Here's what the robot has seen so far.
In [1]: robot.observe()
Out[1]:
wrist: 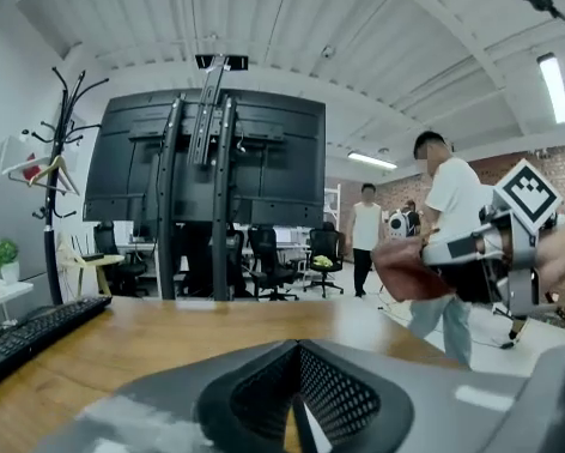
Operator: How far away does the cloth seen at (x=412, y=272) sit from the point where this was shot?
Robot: Around 17 centimeters
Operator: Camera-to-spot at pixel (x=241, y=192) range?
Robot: Around 75 centimeters
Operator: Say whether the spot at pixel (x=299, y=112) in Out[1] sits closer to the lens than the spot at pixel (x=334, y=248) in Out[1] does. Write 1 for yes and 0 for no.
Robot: 1
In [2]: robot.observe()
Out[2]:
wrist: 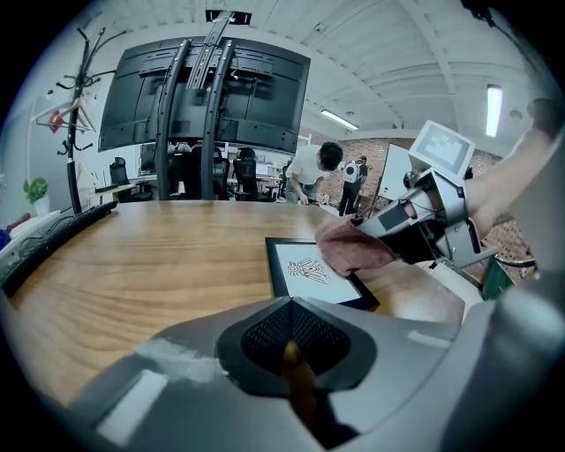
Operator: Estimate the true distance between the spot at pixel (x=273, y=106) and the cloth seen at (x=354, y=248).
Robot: Around 78 centimeters
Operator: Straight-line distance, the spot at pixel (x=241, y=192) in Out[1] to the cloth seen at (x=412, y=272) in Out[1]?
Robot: Around 69 centimeters
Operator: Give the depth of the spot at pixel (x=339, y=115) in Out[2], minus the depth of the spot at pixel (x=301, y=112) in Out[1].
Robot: 182 centimeters
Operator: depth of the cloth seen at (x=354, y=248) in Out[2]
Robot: Around 15 centimeters
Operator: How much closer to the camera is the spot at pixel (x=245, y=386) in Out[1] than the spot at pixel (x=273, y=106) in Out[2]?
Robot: 49 centimeters
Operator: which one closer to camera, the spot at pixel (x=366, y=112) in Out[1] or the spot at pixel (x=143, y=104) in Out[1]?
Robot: The spot at pixel (x=143, y=104) in Out[1]
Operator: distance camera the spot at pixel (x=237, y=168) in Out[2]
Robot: Around 174 centimeters
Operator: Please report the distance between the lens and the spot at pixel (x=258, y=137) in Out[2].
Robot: Around 57 centimeters
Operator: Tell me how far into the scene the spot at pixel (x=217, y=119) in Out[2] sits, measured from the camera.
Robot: Around 49 centimeters
